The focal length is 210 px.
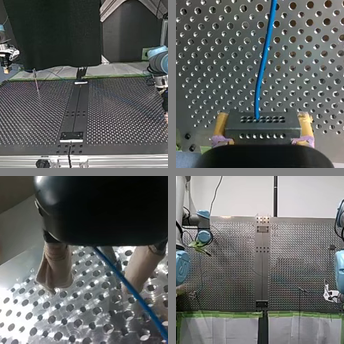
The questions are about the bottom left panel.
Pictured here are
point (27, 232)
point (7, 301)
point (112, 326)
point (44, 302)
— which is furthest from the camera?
point (27, 232)

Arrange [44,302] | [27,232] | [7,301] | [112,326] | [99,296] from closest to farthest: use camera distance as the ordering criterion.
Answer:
[112,326] < [99,296] < [44,302] < [7,301] < [27,232]

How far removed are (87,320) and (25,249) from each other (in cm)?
143.5

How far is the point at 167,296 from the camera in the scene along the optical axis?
0.17 m

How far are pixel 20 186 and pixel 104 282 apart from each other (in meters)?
2.21

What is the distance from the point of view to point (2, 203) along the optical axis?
2155 mm

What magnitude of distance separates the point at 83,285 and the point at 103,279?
0.02 m

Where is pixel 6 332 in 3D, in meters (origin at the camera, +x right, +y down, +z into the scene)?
(-0.076, 0.071, 0.207)

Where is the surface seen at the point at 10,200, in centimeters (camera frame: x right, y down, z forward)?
(-73.5, -60.1, 218.2)

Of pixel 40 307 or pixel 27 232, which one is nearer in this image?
pixel 40 307

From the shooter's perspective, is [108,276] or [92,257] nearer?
[108,276]

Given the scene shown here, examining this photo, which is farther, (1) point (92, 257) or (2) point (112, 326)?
(1) point (92, 257)

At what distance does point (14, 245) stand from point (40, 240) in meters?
0.22

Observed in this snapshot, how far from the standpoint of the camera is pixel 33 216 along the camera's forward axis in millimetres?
1875

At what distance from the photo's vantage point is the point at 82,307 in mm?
193

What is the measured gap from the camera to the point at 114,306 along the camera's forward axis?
0.18 meters

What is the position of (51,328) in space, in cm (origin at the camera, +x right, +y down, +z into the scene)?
(-2.9, 6.2, 19.0)

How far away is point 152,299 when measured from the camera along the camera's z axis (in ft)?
0.57

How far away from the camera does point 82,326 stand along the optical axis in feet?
0.59

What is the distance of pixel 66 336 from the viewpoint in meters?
0.18

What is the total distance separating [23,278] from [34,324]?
0.07 metres

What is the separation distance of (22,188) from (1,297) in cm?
215.0

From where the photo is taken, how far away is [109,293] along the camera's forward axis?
0.19 metres
